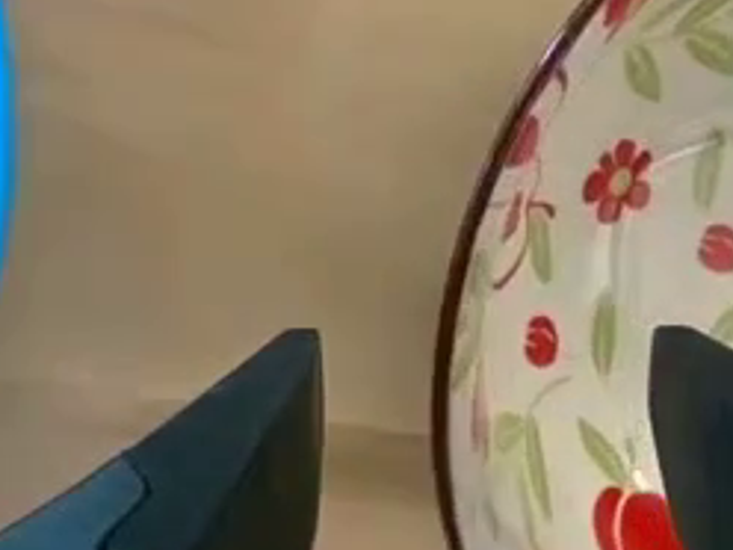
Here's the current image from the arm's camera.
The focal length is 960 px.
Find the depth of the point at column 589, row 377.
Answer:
14.6 centimeters
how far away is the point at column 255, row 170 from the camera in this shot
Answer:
13.7 centimeters
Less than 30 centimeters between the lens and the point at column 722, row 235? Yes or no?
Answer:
Yes
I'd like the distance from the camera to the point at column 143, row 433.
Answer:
14.4 centimeters
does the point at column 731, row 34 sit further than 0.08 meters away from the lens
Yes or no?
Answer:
Yes
